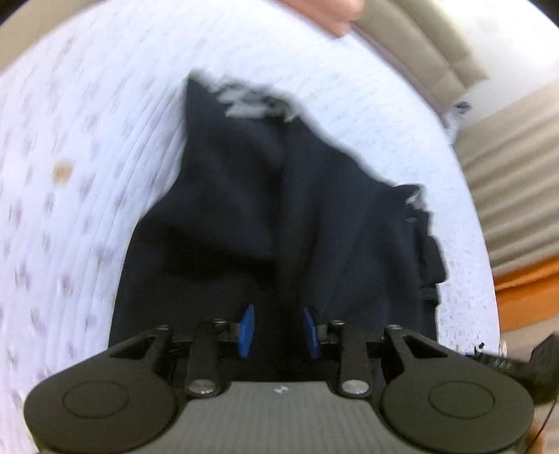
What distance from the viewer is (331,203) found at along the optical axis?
10.64 inches

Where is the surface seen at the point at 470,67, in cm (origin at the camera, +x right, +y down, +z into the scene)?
(142.4, -136.9, 122.5)

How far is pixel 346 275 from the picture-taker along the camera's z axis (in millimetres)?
226

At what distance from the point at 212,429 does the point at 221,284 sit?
0.514ft

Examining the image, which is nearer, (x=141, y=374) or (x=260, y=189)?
(x=141, y=374)

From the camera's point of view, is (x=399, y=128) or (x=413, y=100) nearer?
(x=399, y=128)

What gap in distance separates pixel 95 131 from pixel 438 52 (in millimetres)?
2082

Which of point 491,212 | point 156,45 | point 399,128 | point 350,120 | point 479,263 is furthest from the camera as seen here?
point 491,212

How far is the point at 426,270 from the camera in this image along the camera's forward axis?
1.377ft

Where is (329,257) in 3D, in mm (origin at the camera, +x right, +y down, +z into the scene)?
(40, 9, 219)

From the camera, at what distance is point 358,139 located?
1.618 ft

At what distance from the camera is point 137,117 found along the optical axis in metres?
0.219

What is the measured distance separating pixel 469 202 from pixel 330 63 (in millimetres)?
1098

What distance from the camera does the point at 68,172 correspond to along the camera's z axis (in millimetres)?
163

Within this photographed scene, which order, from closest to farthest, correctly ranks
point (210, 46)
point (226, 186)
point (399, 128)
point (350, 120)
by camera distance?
1. point (226, 186)
2. point (210, 46)
3. point (350, 120)
4. point (399, 128)

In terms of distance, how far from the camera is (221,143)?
22.5 cm

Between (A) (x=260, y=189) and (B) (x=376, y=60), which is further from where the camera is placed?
(B) (x=376, y=60)

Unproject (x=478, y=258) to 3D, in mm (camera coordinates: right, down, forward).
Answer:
(837, 47, 893)

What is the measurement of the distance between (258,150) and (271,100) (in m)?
0.147

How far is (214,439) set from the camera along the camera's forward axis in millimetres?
44

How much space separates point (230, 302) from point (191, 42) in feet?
1.334

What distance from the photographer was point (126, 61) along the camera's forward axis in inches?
8.93

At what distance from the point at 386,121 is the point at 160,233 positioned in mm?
725
